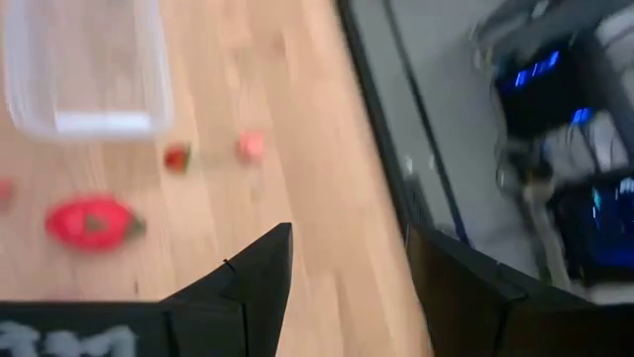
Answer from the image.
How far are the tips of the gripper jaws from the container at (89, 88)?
13.8 in from the fingertips.
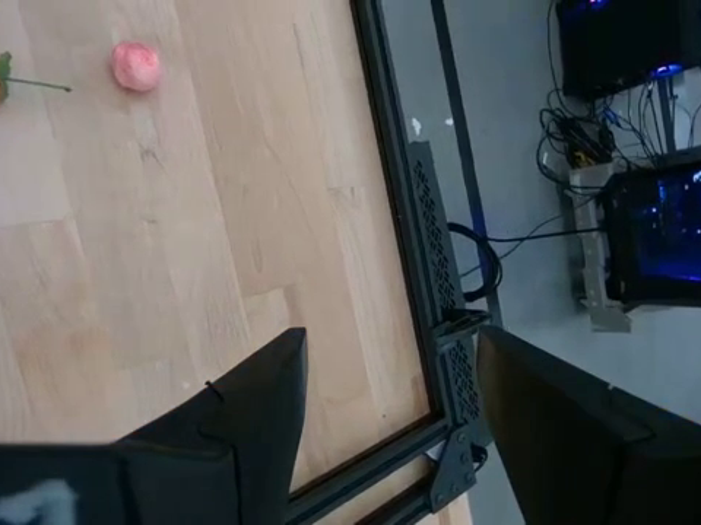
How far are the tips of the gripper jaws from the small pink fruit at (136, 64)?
10.6 in from the fingertips.
